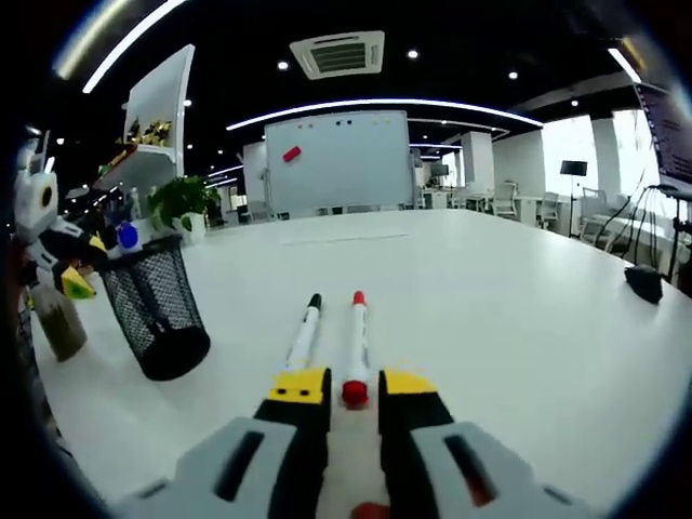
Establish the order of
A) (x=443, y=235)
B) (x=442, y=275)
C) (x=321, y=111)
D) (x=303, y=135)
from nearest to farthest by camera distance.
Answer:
(x=442, y=275) < (x=443, y=235) < (x=303, y=135) < (x=321, y=111)

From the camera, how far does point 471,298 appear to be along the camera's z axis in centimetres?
21.2

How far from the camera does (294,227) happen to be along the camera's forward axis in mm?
792

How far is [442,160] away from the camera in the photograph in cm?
588.7

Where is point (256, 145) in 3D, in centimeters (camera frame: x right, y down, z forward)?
(-229.0, -260.8, 437.3)

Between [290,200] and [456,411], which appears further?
[290,200]

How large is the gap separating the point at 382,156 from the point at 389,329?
1.276 metres

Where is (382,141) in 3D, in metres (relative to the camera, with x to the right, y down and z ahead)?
(0.151, -0.709, 1.228)

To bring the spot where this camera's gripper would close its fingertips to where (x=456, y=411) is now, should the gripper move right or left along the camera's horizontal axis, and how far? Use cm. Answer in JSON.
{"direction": "right", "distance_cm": 4.4}

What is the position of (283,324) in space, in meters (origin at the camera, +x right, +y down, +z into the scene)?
(-0.068, 0.061, 0.199)

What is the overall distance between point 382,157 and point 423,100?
3226 millimetres

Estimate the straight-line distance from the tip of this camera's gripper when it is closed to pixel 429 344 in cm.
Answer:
5.3

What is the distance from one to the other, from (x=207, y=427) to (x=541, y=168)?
6287mm

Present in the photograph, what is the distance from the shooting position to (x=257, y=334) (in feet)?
0.601

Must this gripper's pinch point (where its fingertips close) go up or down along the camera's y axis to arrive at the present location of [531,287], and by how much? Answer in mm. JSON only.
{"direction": "up", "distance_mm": 22}

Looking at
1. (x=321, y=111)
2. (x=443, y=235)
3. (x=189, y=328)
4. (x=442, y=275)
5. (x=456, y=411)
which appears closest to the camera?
(x=456, y=411)

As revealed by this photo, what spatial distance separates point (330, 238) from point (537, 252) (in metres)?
0.460

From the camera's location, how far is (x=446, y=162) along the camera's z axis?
19.357 ft

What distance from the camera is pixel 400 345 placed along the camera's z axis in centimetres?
16.1

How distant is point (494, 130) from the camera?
4.738 m

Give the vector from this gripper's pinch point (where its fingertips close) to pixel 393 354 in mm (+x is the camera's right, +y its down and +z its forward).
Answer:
(15, 12, 24)

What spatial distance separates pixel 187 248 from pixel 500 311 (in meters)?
0.917

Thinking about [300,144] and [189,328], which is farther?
[300,144]

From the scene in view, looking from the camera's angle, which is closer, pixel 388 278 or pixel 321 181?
pixel 388 278

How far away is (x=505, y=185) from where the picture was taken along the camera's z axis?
313.3 centimetres

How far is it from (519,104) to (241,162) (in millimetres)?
6602

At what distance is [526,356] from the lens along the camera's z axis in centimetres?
12.0
